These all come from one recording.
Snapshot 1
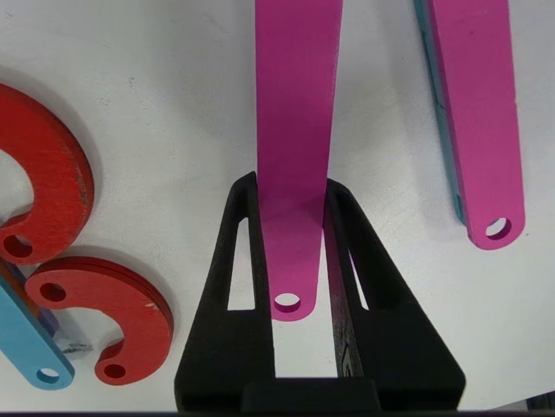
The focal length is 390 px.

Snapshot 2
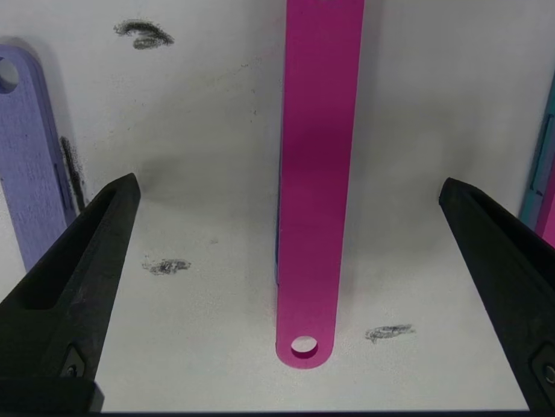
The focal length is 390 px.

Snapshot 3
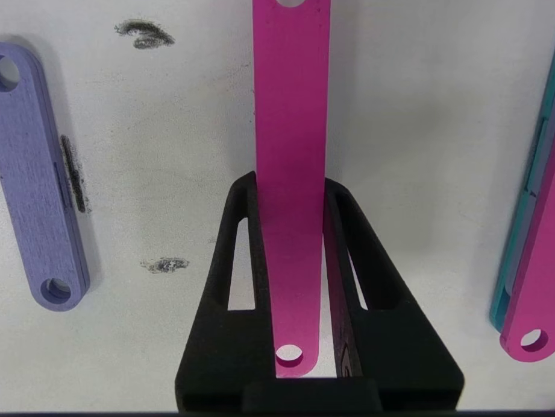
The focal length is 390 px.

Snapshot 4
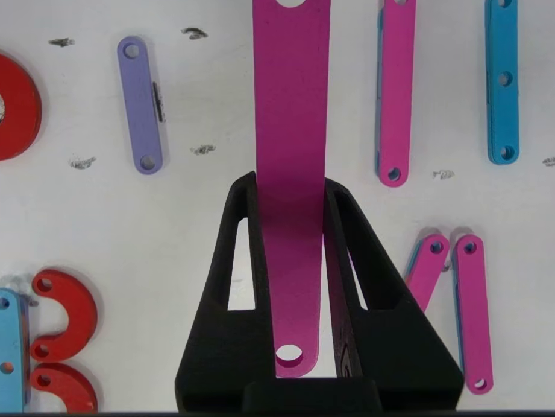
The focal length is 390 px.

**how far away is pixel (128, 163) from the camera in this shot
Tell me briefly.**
Looking through the camera, pixel (128, 163) is about 26.1 cm away.

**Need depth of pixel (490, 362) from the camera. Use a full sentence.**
From the viewpoint of this photo, pixel (490, 362) is 30.3 cm away.

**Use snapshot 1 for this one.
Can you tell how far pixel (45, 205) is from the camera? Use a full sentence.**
The estimated depth of pixel (45, 205) from the camera is 12.9 cm.

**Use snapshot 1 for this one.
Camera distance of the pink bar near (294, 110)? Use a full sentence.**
Relative to the camera, the pink bar near (294, 110) sits at a depth of 10.0 cm.

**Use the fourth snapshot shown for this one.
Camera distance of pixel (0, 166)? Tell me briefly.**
The scene depth at pixel (0, 166) is 25.2 cm.

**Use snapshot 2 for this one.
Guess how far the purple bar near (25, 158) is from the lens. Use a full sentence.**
The purple bar near (25, 158) lies at roughly 11.5 cm from the camera.

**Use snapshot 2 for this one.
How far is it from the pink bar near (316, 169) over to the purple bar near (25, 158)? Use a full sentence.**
The purple bar near (25, 158) lies at a distance from the pink bar near (316, 169) of about 8.9 cm.

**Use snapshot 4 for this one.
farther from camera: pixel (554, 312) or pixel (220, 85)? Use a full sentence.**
Of pixel (554, 312) and pixel (220, 85), the one farther from the camera is pixel (554, 312).

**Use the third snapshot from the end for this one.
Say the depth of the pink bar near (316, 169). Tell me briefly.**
The depth of the pink bar near (316, 169) is 11.5 cm.

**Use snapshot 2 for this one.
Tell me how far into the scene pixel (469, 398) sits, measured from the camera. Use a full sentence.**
From where the picture was taken, pixel (469, 398) is about 16.1 cm away.

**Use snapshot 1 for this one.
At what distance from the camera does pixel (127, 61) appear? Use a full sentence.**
The estimated depth of pixel (127, 61) from the camera is 11.6 cm.

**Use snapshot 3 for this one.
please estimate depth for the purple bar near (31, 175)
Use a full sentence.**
The distance from the camera to the purple bar near (31, 175) is 11.8 cm.

